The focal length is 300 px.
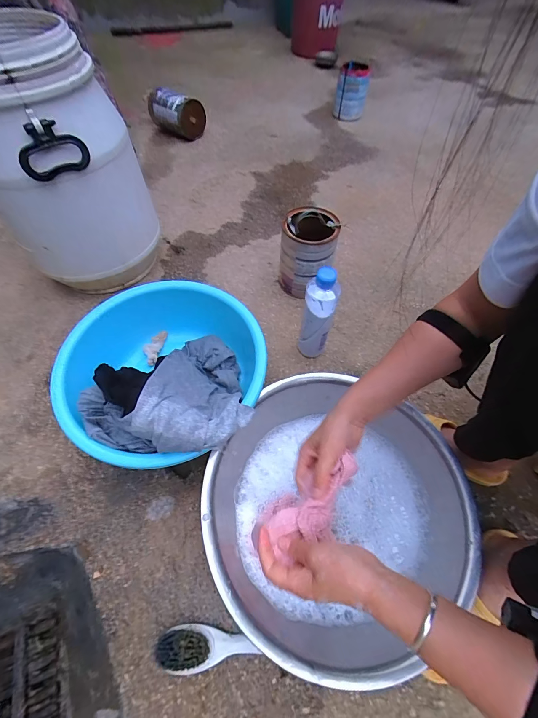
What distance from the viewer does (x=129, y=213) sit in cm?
66.9

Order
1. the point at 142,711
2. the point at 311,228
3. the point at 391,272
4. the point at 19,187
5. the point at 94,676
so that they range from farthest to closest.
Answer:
the point at 391,272 > the point at 311,228 > the point at 19,187 > the point at 94,676 > the point at 142,711

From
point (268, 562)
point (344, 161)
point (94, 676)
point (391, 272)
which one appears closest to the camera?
point (268, 562)

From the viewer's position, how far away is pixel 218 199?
38.28 inches

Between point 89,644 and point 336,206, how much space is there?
1.166 meters

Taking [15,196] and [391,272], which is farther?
[391,272]

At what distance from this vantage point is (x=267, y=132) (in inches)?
45.40

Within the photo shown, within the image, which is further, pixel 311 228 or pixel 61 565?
pixel 311 228

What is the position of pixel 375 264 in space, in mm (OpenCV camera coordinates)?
(288, -255, 818)

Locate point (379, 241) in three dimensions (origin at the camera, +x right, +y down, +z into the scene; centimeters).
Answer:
(32.2, -34.3, 88.3)

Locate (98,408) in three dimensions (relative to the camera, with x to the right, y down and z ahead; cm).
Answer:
(-26.2, 7.6, 46.4)

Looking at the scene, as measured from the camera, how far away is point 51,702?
0.434 metres

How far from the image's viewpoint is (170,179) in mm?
1027

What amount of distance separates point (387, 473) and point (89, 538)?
1.642 ft

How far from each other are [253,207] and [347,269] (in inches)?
14.56

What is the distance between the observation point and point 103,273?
0.678 metres

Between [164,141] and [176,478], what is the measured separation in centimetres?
123.9

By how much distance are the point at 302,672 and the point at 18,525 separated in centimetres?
47.5

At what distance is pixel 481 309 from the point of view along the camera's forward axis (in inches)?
14.69

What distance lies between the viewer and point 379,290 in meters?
0.762

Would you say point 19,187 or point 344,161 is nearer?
point 19,187

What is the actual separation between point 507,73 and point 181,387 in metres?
2.139

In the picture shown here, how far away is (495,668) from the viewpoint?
0.711ft
